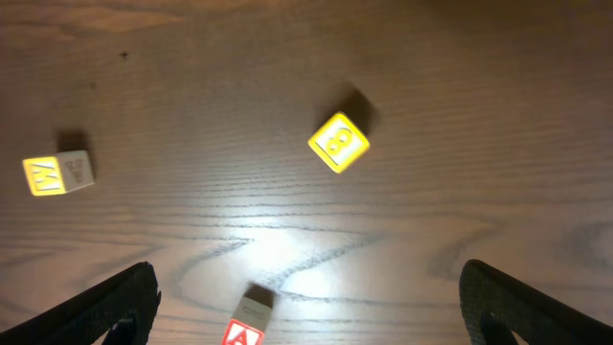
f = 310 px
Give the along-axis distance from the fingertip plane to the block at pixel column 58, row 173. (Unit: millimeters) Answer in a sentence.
Projected onto the approach axis, the distance from the fingertips to the block at pixel column 58, row 173 comes to 143 mm.
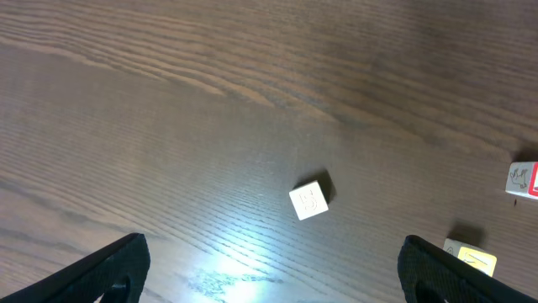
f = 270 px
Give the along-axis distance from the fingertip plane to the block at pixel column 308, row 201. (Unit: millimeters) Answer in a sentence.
Projected onto the approach axis, the distance from the fingertips to the block at pixel column 308, row 201 comes to 150 mm.
